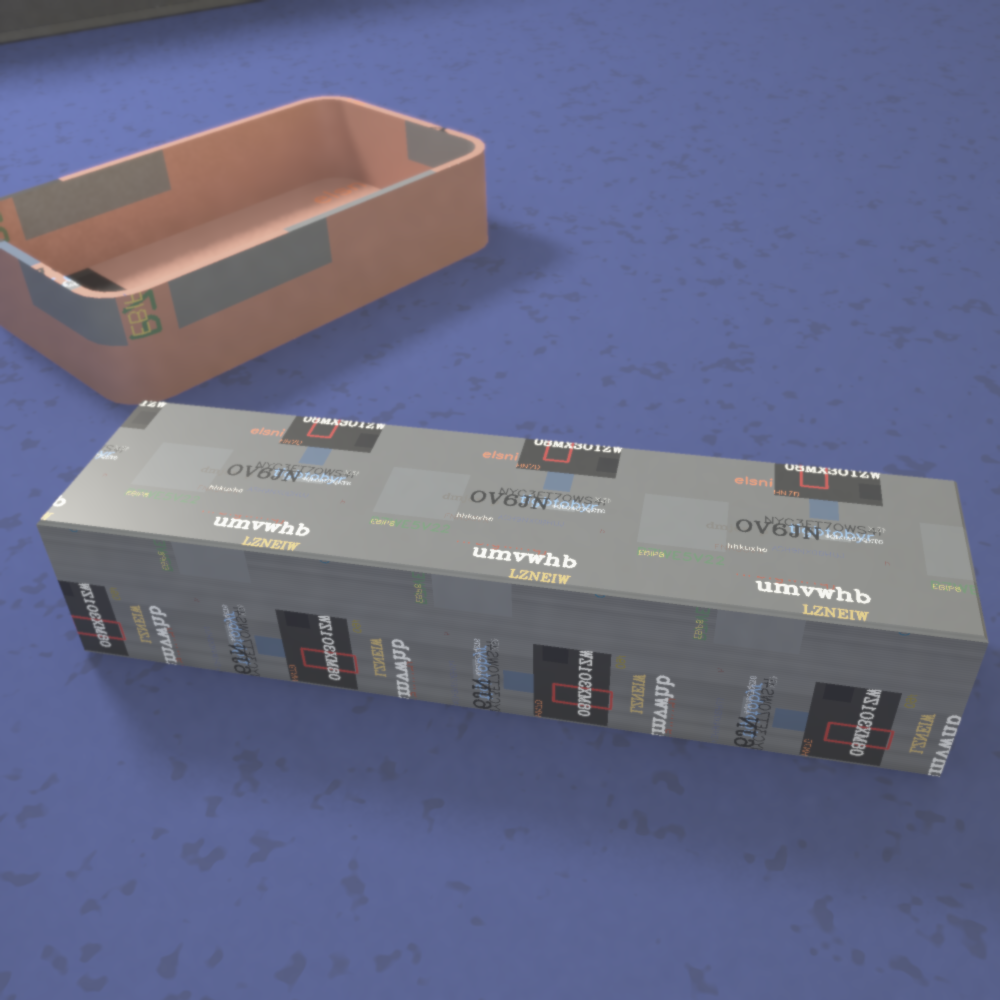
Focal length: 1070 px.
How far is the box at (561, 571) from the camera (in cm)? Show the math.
Real size ≈ 17.4 cm
Edges: (59, 498), (986, 634)
Size in pixels = sqrt((986 - 59)^2 + (634 - 498)^2) = 937 px
Depth = focal length * real size / size in pixels = 1070 * 17.4 / 937 = 19.9 cm
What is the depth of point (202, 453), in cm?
22.4
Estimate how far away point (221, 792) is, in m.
0.201
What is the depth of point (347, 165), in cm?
42.9
